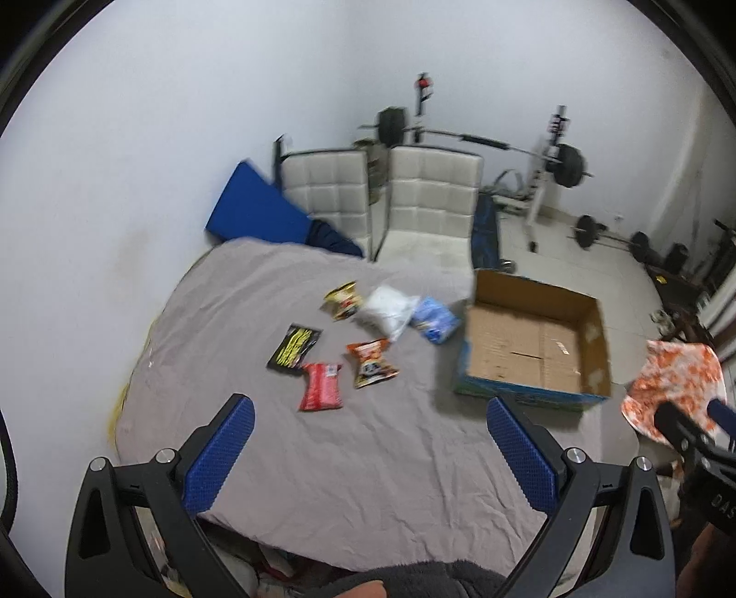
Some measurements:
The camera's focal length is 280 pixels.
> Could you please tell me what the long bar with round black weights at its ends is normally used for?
Lifting weights for exercise
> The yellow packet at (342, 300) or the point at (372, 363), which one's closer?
point at (372, 363)
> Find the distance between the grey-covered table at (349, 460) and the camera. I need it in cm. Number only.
43.5
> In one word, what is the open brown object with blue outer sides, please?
Box
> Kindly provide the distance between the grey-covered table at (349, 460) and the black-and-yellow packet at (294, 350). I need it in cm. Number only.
24.4
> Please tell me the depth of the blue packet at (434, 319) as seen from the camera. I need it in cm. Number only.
57.7
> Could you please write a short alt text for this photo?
A robot gripper's view of a cloth-covered table with several colourful packets and an open container, with exercise gear in the background.
